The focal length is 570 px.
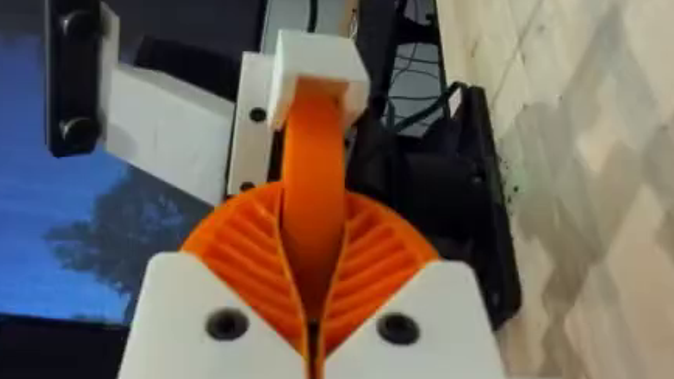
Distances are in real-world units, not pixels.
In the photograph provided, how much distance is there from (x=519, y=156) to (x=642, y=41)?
0.415 feet

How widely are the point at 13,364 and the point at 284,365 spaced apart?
1.915 m

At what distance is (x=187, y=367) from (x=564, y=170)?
0.285 meters

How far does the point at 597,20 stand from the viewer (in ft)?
1.105

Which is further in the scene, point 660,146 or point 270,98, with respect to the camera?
point 660,146

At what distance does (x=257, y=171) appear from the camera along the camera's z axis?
275 mm

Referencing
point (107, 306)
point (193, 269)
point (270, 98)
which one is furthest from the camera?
point (107, 306)

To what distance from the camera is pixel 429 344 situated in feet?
0.450

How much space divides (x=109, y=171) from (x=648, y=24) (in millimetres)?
2818

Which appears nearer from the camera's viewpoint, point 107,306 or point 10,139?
point 107,306

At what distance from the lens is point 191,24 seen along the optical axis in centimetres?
340.9

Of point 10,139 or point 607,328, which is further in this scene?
point 10,139

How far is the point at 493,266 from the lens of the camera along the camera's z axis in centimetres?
40.1

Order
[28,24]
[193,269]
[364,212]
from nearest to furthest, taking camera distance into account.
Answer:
[193,269]
[364,212]
[28,24]

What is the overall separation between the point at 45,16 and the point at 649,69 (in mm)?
311

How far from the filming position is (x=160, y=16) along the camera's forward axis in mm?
3372

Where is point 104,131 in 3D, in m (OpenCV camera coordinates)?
(-0.137, -0.034, 0.326)

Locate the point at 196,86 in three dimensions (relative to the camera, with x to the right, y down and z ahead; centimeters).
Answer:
(-8.2, -6.0, 32.5)

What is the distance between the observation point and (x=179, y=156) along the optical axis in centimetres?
30.9

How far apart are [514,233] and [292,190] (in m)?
0.262

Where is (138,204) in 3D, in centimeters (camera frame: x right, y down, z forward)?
(-98.3, 7.3, 275.9)

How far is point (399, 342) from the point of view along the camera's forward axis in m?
0.137

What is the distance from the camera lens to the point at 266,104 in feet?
0.859
